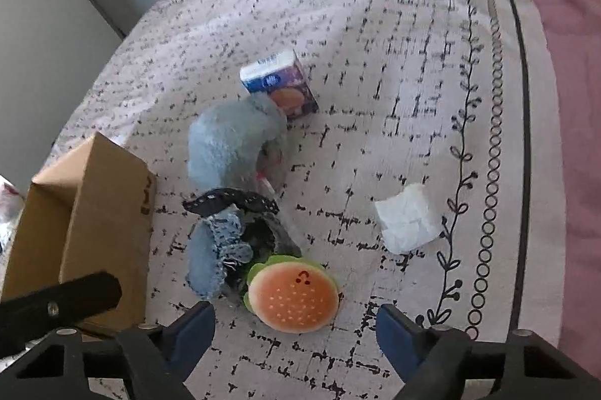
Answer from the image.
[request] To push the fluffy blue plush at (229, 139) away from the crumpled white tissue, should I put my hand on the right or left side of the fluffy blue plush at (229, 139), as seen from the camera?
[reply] right
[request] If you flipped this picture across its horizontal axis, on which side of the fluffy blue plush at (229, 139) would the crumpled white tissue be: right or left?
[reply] right
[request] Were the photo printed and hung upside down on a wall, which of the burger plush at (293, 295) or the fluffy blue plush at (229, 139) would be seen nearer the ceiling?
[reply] the burger plush
